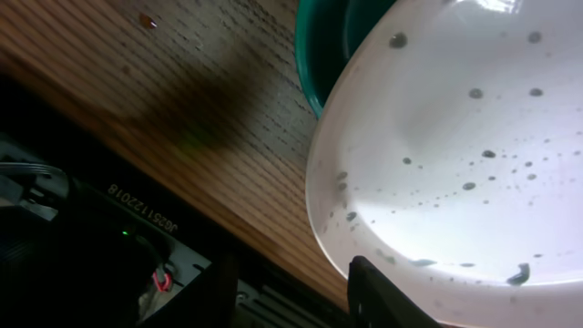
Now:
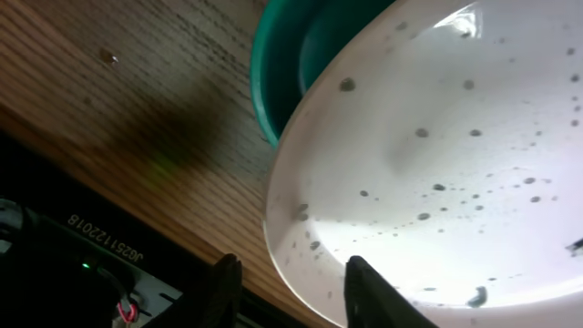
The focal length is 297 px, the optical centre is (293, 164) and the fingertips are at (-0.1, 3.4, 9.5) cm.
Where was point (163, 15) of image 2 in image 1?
out of view
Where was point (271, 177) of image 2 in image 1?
[312, 141]
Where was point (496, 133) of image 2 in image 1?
[561, 92]
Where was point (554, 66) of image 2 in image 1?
out of view
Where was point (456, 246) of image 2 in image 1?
[498, 218]
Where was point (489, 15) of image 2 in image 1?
out of view
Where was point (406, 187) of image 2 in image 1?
[453, 154]
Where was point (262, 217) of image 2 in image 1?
[301, 186]
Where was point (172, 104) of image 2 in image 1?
[209, 70]
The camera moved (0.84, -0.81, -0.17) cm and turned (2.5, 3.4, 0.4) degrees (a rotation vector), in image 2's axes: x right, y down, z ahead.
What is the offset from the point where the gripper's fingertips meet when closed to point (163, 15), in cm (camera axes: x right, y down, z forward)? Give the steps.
Same point in image 1: out of view, so can't triangulate
Estimated depth ≈ 10.3 cm
Right of the camera = (x − centre x) × depth ÷ focal length = (163 − 293) × 10.3 ÷ 297 = -4.5 cm
Down from the camera = (y − centre y) × depth ÷ focal length = (15 − 164) × 10.3 ÷ 297 = -5.2 cm
From the fingertips = (right, down, depth) − fingertips = (-4.5, -5.2, 10.3) − (-0.1, 3.4, 9.5) = (-4.4, -8.6, 0.8) cm
Between the fingers? no
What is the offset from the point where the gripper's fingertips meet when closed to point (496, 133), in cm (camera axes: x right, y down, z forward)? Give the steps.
Same point in image 1: (561, 92)
Lens distortion: small
Corrected for the turn = (561, 92) rotated by (-2.5, -3.4, -0.4) degrees = (528, 107)
Disparity in x = 528 − 496 = 32 px
Pixels from centre = 528 − 293 = 235 px
Depth = (focal length × move right − pixels from centre × move ahead) ÷ disparity = (297 × 0.84 − 235 × (-0.17)) ÷ 32 = (249.48 − (-39.95)) ÷ 32 = 289.43 ÷ 32 = 9.0 cm
Right of the camera = (x − centre x) × depth ÷ focal length = (496 − 293) × 9.0 ÷ 297 = 6.2 cm
Down from the camera = (y − centre y) × depth ÷ focal length = (133 − 164) × 9.0 ÷ 297 = -0.9 cm
From the fingertips = (right, down, depth) − fingertips = (6.2, -0.9, 9.0) − (-0.1, 3.4, 9.5) = (6.3, -4.3, -0.5) cm
Between the fingers? no
